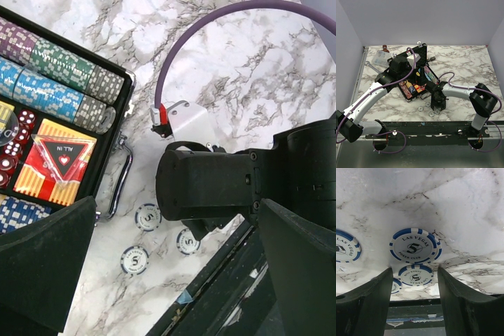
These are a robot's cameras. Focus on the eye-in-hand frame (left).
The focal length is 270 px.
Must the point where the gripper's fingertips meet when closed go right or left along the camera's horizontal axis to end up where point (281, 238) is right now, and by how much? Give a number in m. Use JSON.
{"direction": "right", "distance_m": 0.043}

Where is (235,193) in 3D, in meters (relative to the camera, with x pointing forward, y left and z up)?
(0.196, -0.049, -0.019)

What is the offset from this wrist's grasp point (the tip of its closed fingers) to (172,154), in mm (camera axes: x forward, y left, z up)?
(65, 1, 31)

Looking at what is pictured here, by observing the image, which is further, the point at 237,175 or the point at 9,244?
the point at 237,175

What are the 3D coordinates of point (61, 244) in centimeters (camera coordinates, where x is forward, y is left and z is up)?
(11.5, 4.3, -3.2)

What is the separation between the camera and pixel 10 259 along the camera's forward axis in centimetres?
8.4

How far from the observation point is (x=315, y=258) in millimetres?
81

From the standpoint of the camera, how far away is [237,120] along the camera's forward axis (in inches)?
19.11

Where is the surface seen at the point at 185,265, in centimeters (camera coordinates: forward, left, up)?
(41.7, -2.8, -15.0)

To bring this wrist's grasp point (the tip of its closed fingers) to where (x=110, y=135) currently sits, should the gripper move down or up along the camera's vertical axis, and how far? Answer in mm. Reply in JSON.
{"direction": "up", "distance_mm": 62}

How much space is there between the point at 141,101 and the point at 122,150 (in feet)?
0.27

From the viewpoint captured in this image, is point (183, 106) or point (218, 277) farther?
point (218, 277)

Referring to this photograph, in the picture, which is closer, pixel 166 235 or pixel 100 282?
pixel 100 282

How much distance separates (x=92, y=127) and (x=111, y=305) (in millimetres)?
237

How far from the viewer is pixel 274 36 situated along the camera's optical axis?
0.55 m

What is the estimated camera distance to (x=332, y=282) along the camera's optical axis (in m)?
0.07

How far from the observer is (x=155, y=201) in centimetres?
40.9

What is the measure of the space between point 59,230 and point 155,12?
0.43m

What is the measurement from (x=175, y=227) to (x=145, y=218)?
52 mm

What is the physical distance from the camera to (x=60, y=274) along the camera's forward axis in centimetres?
11.3

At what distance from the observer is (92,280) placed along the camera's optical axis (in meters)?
0.36

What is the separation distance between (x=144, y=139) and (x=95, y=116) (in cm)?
9.1

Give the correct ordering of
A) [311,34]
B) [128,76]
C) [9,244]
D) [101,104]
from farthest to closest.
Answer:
1. [311,34]
2. [128,76]
3. [101,104]
4. [9,244]

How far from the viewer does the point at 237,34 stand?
1.669ft

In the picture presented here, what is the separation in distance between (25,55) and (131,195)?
0.698 feet

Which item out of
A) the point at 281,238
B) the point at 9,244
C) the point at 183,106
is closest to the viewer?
the point at 9,244

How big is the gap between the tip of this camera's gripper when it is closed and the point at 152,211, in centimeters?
26.0
